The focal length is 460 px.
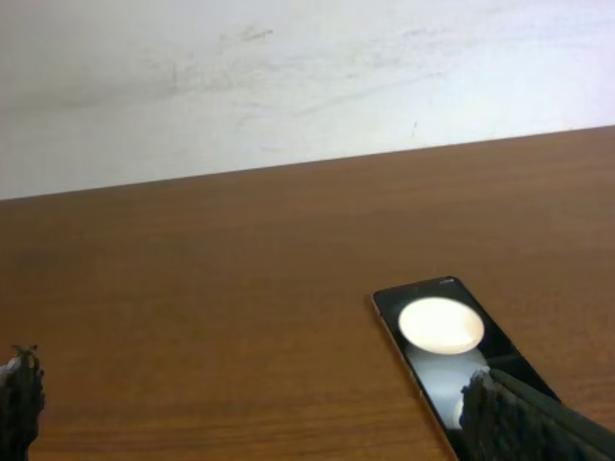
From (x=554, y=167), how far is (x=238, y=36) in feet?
1.304

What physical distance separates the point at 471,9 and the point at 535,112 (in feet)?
0.530

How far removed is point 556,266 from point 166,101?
474mm

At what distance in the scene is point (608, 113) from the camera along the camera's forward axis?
627mm

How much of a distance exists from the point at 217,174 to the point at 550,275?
42.2 centimetres

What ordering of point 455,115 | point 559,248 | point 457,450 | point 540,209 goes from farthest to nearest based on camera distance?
point 455,115
point 540,209
point 559,248
point 457,450

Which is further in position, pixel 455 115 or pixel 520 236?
pixel 455 115

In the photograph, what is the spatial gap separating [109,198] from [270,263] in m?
0.296

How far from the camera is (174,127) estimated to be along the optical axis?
1.978 feet

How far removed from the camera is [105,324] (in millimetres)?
379

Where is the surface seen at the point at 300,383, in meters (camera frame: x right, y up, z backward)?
(-0.005, -0.102, -0.308)

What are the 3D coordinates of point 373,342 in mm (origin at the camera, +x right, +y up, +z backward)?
(46, -80, -333)

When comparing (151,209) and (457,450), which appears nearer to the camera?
(457,450)

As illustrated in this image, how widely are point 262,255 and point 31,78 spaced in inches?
15.46

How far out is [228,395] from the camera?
1.001ft

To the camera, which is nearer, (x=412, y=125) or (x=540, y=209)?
(x=540, y=209)

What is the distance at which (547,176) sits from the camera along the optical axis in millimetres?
519

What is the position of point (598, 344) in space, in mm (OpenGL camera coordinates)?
(187, -73, -314)

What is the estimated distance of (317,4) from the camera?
0.547 m

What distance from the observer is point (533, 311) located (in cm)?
34.4

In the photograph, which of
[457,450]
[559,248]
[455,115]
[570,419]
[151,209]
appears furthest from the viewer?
[455,115]

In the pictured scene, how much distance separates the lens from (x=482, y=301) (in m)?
0.359

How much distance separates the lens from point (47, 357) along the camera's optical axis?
352mm
